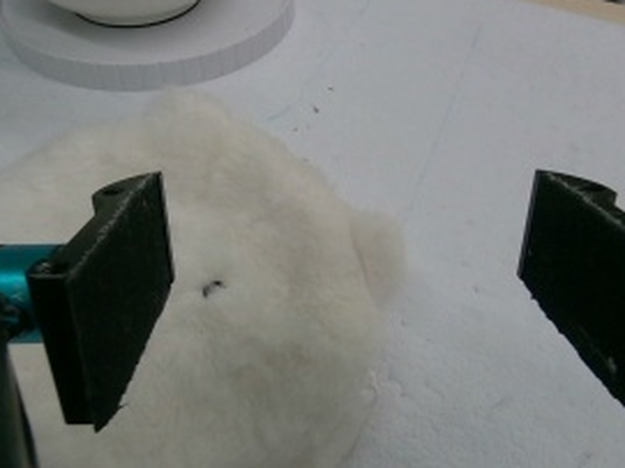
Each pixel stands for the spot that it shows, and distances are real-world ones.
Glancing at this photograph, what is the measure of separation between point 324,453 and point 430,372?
1.69 inches

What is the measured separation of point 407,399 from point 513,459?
0.109ft

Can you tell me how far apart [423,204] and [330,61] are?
0.375 feet

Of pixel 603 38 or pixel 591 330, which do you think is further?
pixel 603 38

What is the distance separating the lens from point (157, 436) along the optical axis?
0.448 feet

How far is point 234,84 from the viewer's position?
26.0cm

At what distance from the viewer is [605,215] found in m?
0.088

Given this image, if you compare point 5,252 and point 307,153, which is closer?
point 5,252

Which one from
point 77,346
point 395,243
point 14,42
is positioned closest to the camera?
point 77,346

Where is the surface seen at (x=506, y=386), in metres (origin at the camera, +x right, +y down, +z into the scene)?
(0.061, 0.048, 0.158)

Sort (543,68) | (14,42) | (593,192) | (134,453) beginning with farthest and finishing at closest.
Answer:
(543,68)
(14,42)
(134,453)
(593,192)

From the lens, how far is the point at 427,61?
0.282 m

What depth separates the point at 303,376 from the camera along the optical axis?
14.7cm

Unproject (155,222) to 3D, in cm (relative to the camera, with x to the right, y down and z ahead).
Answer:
(-3.3, -0.2, 10.3)

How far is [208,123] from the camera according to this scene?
7.79 inches

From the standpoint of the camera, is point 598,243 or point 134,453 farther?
point 134,453

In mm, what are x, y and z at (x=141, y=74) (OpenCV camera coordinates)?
(-85, -79, 246)

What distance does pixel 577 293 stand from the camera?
94 millimetres

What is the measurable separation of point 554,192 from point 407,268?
0.294ft

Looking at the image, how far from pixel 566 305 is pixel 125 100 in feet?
0.724

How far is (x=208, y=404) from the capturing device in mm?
141

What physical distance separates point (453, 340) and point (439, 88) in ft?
0.491

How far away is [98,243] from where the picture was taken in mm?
79
